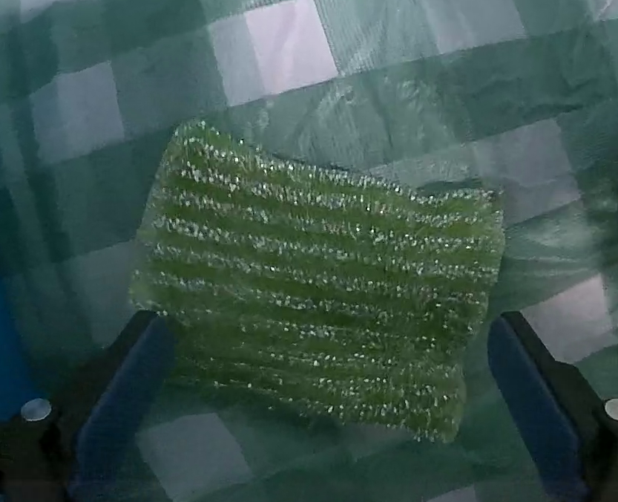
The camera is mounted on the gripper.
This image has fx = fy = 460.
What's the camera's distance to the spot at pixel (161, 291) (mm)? Around 118 millimetres.
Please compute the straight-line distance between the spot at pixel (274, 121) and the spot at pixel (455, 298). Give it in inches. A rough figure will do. They're about 3 inches apart.
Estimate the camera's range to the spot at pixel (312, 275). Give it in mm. About 121 millimetres from the camera.
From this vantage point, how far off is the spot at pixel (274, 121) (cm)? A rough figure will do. I'd estimate 13 centimetres.
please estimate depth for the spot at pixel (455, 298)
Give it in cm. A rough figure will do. Its depth is about 13 centimetres.
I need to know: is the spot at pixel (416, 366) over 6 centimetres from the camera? yes
